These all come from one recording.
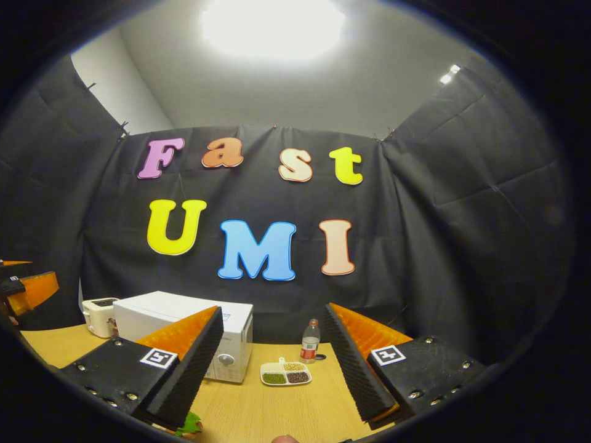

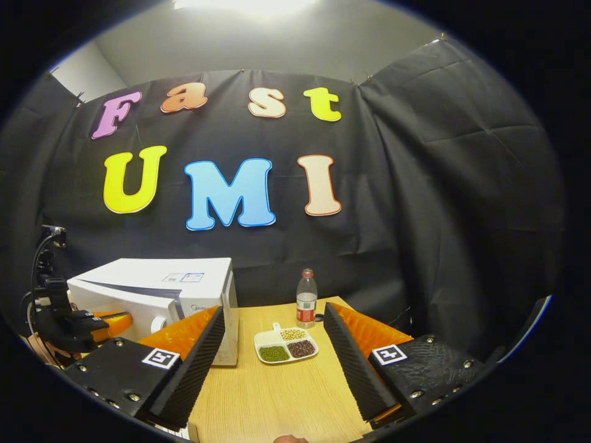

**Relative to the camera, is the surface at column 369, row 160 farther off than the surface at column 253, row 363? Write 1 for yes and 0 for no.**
1

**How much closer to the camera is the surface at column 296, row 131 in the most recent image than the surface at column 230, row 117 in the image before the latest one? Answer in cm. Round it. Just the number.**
125

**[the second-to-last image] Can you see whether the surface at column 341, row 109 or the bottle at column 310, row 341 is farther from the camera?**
surface at column 341, row 109

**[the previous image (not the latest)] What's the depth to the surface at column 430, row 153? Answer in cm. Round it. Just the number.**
70

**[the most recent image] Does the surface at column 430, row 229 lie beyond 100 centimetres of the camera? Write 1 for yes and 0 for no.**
0

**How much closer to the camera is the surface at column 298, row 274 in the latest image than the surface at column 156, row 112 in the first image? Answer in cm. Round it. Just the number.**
83

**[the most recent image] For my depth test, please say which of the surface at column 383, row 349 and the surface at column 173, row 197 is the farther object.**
surface at column 173, row 197

